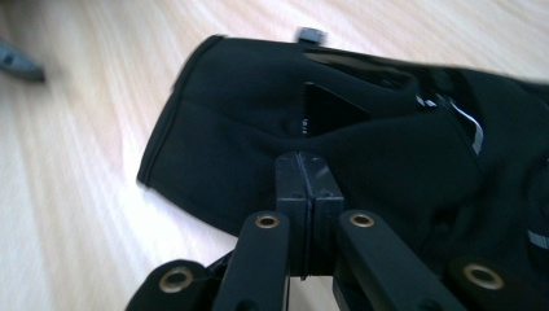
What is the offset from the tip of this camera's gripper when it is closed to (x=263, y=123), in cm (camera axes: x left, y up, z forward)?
(1.3, 2.0, 0.7)

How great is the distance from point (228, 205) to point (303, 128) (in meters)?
0.045

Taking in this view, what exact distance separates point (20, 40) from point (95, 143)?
9.6cm

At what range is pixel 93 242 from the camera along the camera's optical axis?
113mm

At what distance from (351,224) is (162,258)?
3.10 inches

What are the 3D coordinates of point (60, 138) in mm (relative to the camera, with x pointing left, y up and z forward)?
(103, 8, 135)

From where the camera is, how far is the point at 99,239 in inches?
4.46

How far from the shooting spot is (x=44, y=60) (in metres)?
0.158

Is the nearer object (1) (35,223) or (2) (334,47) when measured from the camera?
(1) (35,223)

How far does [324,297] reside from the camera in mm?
97

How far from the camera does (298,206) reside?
0.073 metres

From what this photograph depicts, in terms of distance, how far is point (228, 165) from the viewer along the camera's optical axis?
0.355 feet

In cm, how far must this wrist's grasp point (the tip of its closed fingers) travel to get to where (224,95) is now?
4.8

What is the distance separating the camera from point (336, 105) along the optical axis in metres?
0.121

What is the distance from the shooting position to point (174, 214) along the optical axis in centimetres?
11.6

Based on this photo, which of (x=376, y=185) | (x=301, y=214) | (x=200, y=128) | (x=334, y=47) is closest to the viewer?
(x=301, y=214)

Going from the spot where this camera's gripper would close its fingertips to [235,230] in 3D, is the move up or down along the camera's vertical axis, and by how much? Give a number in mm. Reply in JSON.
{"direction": "down", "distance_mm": 18}

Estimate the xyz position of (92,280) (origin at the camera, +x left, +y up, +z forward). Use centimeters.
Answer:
(6.9, -4.8, 10.7)

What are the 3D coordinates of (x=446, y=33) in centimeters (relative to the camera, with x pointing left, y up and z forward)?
(-9.1, 6.5, 14.8)

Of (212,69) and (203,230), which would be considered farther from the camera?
(212,69)

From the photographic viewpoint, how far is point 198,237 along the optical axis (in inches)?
4.31

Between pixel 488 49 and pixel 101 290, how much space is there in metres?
0.206

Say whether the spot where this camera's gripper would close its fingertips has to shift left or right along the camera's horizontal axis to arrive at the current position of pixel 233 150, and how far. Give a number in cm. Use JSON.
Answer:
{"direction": "left", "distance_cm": 2.5}

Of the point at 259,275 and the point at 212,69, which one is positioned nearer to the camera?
the point at 259,275

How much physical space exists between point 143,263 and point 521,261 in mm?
128

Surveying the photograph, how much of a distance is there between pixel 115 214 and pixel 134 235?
0.013 m

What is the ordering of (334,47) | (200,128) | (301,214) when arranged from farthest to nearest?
1. (334,47)
2. (200,128)
3. (301,214)
